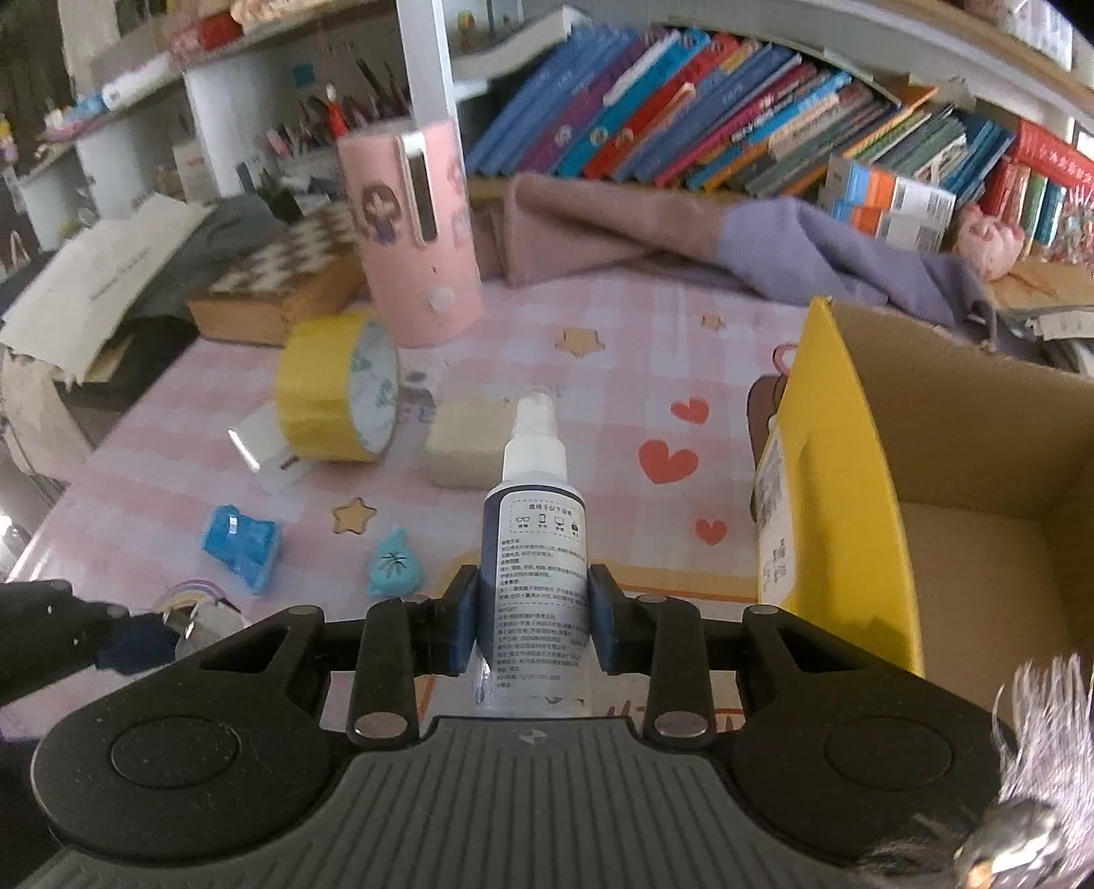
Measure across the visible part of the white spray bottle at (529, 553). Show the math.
Actual size ≈ 2.7 cm
Opposite edges: (481, 553), (585, 553)
Apparent size = 585 - 481 = 104 px
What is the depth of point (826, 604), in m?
0.138
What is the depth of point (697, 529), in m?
0.249
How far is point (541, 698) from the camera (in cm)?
10.8
